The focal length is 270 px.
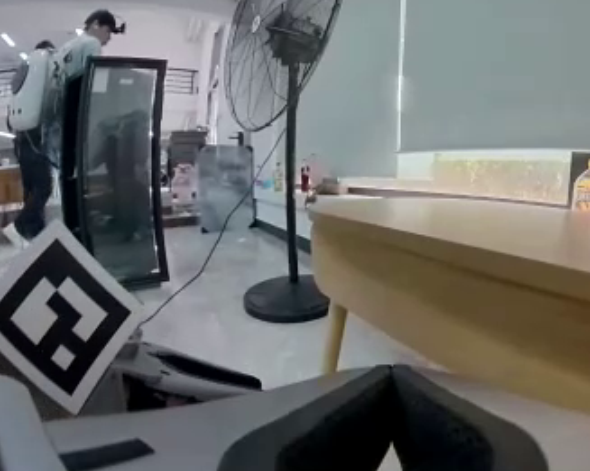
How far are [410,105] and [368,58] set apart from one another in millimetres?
475

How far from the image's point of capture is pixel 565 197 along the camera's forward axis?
0.619m

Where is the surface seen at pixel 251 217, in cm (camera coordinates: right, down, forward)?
(-43.2, -17.7, 282.2)

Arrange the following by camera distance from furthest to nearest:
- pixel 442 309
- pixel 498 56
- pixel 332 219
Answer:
pixel 498 56, pixel 332 219, pixel 442 309

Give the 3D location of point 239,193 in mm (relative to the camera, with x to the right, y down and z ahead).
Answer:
(-545, -394, 2734)

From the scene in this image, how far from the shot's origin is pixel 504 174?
82.6 centimetres

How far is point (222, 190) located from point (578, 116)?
2.655 meters

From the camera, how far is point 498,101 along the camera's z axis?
722 millimetres

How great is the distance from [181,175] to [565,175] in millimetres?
3330

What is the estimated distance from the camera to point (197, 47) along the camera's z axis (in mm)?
6948

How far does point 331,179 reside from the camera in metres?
1.804

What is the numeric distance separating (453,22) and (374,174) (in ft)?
2.764

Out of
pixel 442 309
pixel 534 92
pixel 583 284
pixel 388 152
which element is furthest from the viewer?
pixel 388 152

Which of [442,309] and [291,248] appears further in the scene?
[291,248]

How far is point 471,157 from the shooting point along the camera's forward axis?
935 mm

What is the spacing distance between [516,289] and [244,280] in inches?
53.47

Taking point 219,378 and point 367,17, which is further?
point 367,17

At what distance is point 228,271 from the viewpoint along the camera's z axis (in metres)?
1.563

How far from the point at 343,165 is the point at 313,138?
1.554 ft

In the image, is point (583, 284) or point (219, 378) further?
point (219, 378)

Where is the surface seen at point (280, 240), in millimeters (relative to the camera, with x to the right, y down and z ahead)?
(-116, 43, 2239)

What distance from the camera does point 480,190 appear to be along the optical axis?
3.063ft

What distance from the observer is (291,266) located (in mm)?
1125
